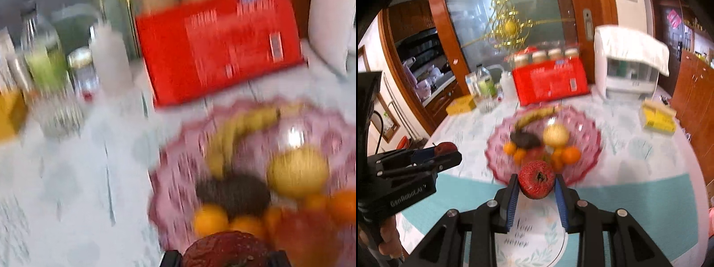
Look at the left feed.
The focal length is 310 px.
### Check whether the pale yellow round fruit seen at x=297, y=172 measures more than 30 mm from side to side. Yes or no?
Yes

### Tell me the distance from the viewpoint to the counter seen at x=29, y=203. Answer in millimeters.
Depth: 387 mm.

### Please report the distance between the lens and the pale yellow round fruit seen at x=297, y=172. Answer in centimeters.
Depth: 32.3 cm.

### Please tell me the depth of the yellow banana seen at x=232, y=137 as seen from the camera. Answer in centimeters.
34.2 cm, roughly.

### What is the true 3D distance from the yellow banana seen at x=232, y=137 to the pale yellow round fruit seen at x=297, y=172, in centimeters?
About 8.0 cm apart.

